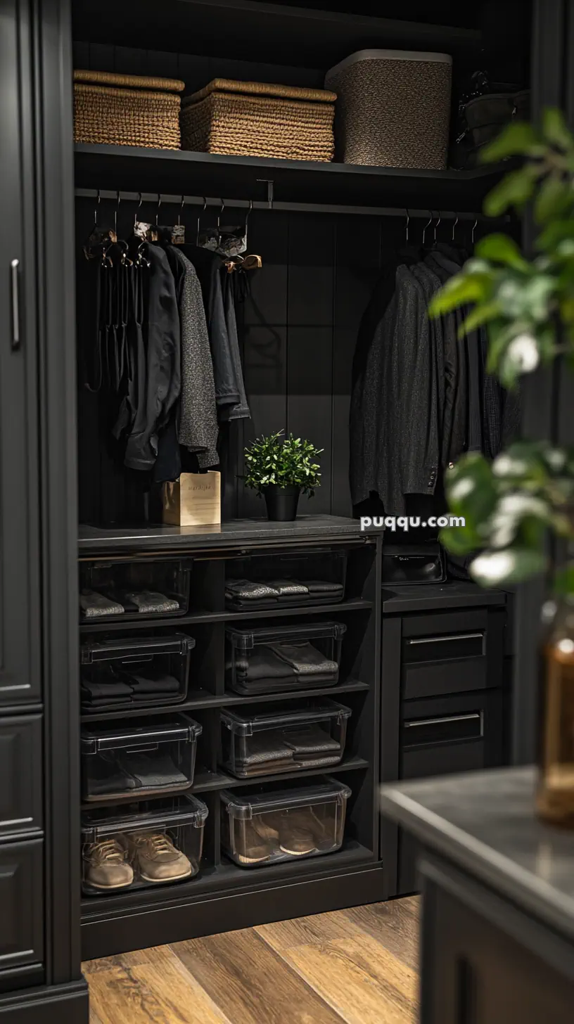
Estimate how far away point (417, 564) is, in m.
3.396
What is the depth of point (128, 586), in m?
2.912
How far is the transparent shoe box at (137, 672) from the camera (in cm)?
291.6
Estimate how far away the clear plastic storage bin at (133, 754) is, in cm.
295.3
